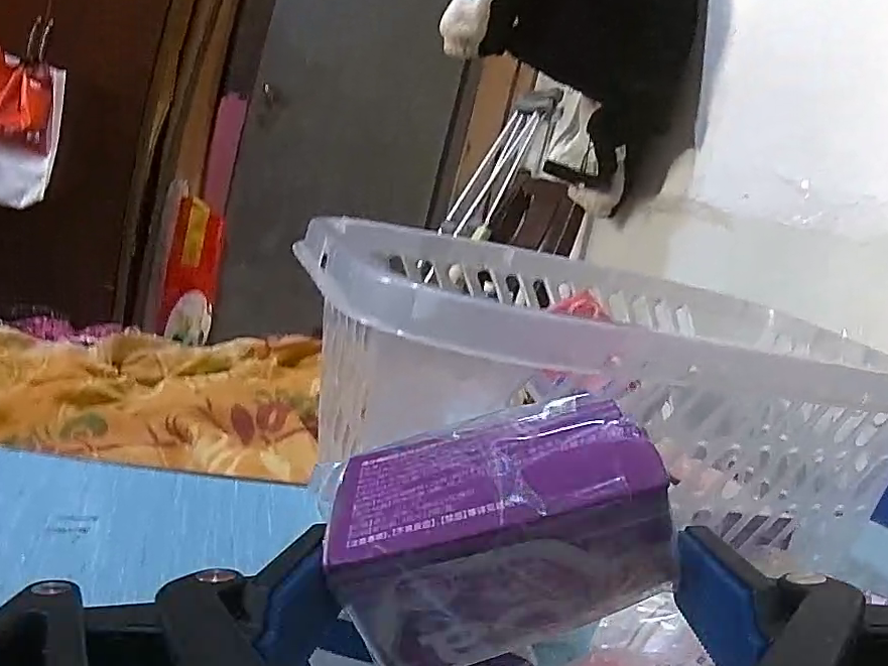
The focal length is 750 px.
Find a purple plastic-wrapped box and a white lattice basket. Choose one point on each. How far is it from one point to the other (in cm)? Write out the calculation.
Purple plastic-wrapped box: at (472, 543), depth ≈ 13.0 cm
White lattice basket: at (780, 425), depth ≈ 27.6 cm
Gap in the image plane ≈ 11.1 cm
Depth gap = 27.6 − 13.0 = 14.6 cm
Total distance = √(gap in the image plane² + depth gap²) = √(11.1² + 14.6²) = 18.3 cm
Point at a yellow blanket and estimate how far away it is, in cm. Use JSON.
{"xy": [237, 407], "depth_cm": 97.4}
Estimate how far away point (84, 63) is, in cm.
188.4
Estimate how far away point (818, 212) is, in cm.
106.6
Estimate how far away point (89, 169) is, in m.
1.99
